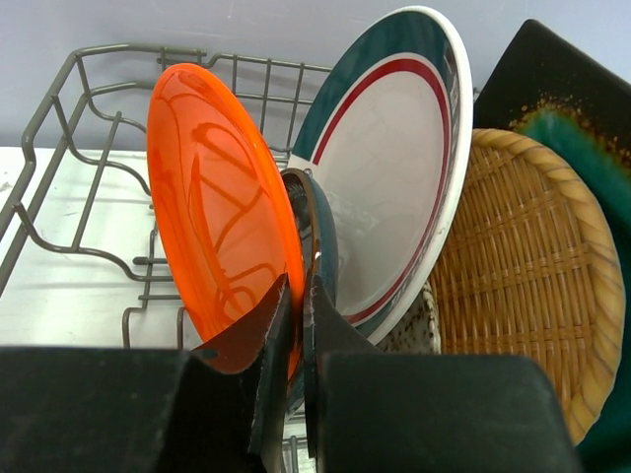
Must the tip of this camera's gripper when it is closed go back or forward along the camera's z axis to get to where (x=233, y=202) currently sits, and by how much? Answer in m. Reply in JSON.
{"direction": "forward", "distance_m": 0.030}

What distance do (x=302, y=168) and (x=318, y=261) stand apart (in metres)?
0.161

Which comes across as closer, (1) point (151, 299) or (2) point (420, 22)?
(2) point (420, 22)

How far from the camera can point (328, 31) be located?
1.095 ft

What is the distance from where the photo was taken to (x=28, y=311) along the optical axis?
9.87 inches

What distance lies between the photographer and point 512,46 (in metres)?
0.184

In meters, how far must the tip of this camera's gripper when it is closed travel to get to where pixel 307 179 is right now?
0.060

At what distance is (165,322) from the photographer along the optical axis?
264 millimetres

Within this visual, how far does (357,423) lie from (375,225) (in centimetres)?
19.0

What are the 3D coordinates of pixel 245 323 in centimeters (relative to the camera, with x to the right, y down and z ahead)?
(-1.7, 2.0, 9.4)

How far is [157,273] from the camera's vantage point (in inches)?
11.19

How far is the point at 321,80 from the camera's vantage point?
0.358 m

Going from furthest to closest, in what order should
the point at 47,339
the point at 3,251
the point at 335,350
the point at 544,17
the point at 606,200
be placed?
the point at 544,17 → the point at 3,251 → the point at 47,339 → the point at 606,200 → the point at 335,350

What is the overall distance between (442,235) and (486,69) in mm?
336

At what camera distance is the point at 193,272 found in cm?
22.2

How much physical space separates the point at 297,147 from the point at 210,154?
0.453 ft

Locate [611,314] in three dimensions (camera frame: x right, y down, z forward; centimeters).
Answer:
(10.3, 2.5, 13.3)

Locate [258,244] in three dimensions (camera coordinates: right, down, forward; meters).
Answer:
(-0.025, 0.001, 0.170)

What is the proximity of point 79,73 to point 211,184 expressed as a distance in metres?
0.197

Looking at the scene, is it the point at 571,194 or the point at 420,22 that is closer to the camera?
the point at 571,194

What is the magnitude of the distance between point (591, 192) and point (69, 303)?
0.987ft

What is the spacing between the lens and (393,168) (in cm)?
20.9

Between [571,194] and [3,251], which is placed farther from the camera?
[3,251]

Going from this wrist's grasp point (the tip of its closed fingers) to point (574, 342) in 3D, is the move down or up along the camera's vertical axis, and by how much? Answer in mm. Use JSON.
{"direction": "down", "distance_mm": 21}

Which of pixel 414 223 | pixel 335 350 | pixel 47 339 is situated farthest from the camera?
pixel 47 339

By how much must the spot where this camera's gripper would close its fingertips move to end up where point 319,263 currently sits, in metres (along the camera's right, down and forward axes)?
(0.008, -0.008, 0.009)

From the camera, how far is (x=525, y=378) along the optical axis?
0.110ft
